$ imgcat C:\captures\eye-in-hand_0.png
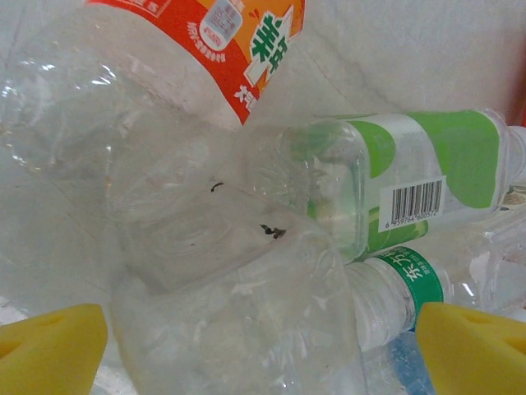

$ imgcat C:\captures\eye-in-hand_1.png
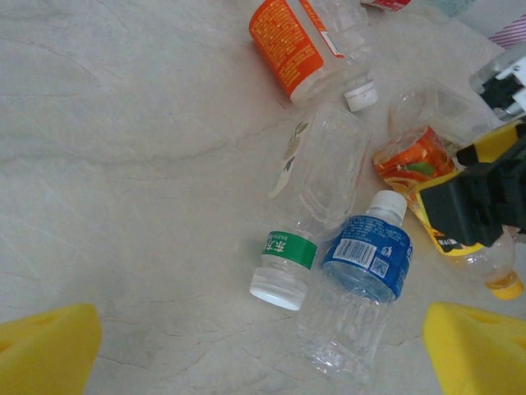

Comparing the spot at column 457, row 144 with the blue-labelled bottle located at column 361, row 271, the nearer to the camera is the blue-labelled bottle located at column 361, row 271.
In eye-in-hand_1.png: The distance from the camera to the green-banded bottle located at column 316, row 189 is 24.0cm.
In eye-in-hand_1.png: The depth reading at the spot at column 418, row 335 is 31.8cm.
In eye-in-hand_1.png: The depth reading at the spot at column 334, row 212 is 24.0cm.
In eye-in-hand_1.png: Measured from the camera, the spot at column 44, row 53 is 23.2cm away.
